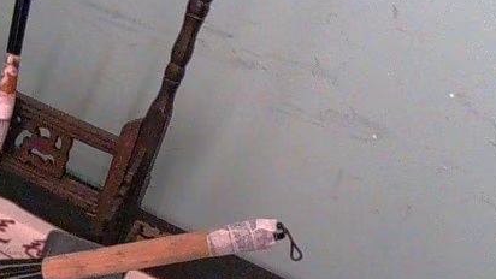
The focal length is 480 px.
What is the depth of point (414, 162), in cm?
38.5
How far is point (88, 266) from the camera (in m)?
0.223
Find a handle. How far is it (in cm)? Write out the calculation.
Pixel: (258, 233)
Edges: (42, 273), (278, 230)
Apparent size = sqrt((278 - 42)^2 + (273 - 230)^2) = 240 px
Physical size ≈ 11.3 cm
Depth = focal length * physical size / apparent size = 480 * 11.3 / 240 = 22.6 cm
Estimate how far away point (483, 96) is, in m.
0.353
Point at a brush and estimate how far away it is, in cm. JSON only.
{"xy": [6, 85], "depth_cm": 30.6}
